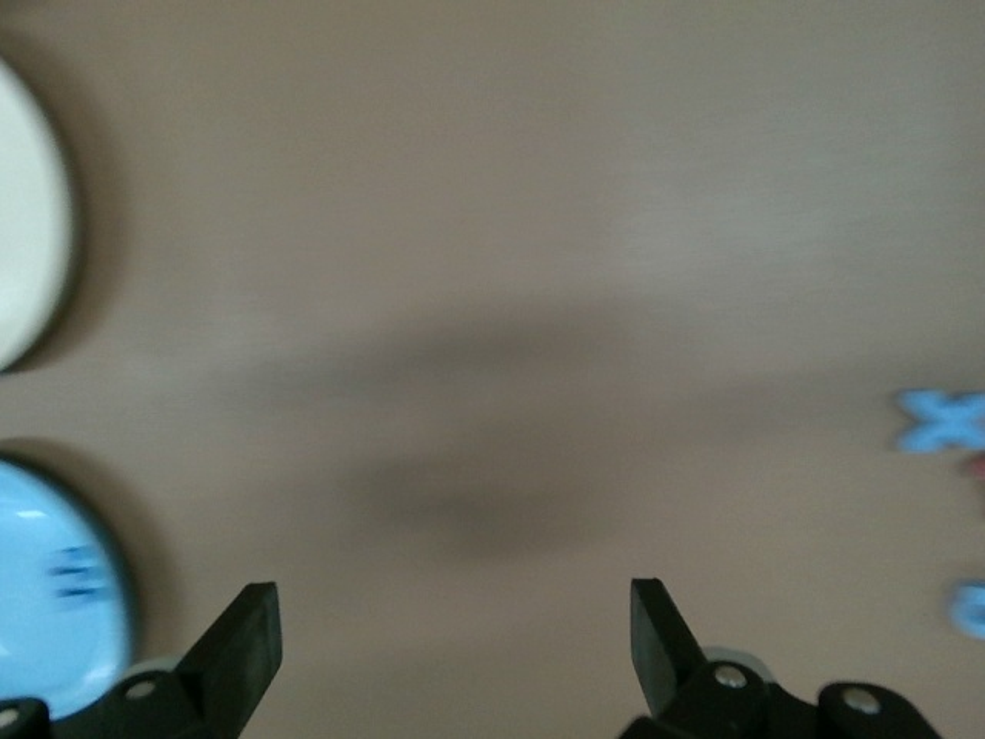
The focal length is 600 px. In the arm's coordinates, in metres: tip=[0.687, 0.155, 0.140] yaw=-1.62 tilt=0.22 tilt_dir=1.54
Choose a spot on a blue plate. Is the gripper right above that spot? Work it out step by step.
Blue plate: at (66, 608)
Where the gripper would land: (533, 456)
Gap right in the picture ~ -0.289 m
Gap up in the picture ~ -0.107 m
Picture right, in the arm's axes = (cos(yaw), sin(yaw)) = (cos(-1.62), sin(-1.62)) = (-0.049, -0.999)
Picture up, in the arm's axes = (-sin(yaw), cos(yaw)) = (0.999, -0.049)
Move = gap right * picture right + gap up * picture up = -0.289 * (-0.049, -0.999) + (-0.107) * (0.999, -0.049) = (-0.093, 0.294) m
Goal = tip + move = (0.687, 0.155) + (-0.093, 0.294) = (0.594, 0.449) m
Length of the move = sqrt((-0.093)**2 + 0.294**2) = 0.308 m
Lined up (within 0.02 m)? 0.308 >= 0.02, so no
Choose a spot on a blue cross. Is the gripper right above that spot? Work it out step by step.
Blue cross: at (951, 419)
Where the gripper would land: (533, 456)
Gap right in the picture ~ 0.186 m
Gap up in the picture ~ 0.026 m
Picture right, in the arm's axes = (cos(yaw), sin(yaw)) = (cos(-1.62), sin(-1.62)) = (-0.049, -0.999)
Picture up, in the arm's axes = (-sin(yaw), cos(yaw)) = (0.999, -0.049)
Move = gap right * picture right + gap up * picture up = 0.186 * (-0.049, -0.999) + 0.026 * (0.999, -0.049) = (0.017, -0.187) m
Goal = tip + move = (0.687, 0.155) + (0.017, -0.187) = (0.704, -0.032) m
Length of the move = sqrt(0.017**2 + (-0.187)**2) = 0.188 m
Lined up (within 0.02 m)? 0.188 >= 0.02, so no
